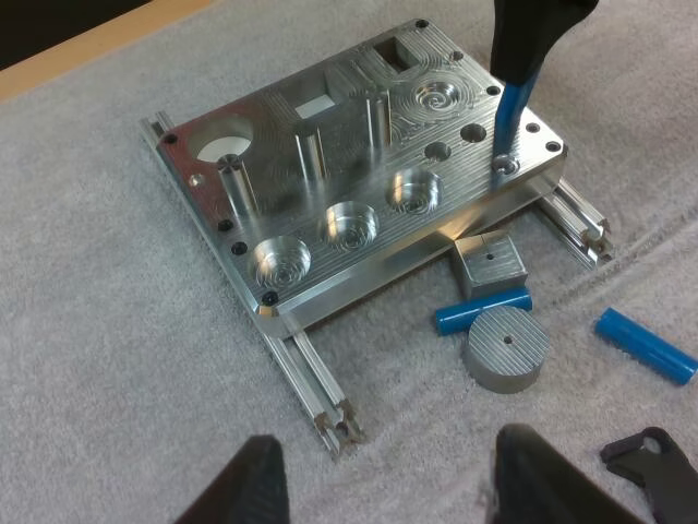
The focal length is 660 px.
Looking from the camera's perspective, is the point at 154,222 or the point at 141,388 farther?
the point at 154,222

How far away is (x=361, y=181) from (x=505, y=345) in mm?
148

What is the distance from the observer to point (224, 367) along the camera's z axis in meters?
0.455

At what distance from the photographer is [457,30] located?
2.049 ft

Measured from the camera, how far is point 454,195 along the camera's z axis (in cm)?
44.8

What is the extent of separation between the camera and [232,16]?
2.158 ft

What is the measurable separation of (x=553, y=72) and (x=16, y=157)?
470mm

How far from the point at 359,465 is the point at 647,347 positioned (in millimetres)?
198

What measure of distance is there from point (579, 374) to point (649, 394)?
0.142ft

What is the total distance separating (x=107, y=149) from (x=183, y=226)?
4.59 inches

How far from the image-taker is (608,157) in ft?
1.739

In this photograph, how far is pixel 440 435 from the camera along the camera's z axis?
0.419m

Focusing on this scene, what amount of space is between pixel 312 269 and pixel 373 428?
0.109 m

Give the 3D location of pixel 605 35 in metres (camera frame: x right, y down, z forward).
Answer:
(0.220, -0.216, 0.607)

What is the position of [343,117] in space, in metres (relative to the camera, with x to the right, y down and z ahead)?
(-0.015, -0.116, 0.493)

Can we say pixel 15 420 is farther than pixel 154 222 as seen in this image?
No

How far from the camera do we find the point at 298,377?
0.423 m

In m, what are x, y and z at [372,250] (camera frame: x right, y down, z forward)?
(0.006, -0.015, 0.430)

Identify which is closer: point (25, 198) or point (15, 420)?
point (15, 420)

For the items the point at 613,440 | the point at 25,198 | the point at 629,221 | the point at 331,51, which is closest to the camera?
the point at 613,440

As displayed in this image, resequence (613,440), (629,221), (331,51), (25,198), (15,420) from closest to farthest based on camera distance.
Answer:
(613,440) → (15,420) → (629,221) → (25,198) → (331,51)

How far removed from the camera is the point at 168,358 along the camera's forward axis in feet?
1.513

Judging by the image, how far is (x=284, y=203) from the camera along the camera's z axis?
45.4cm
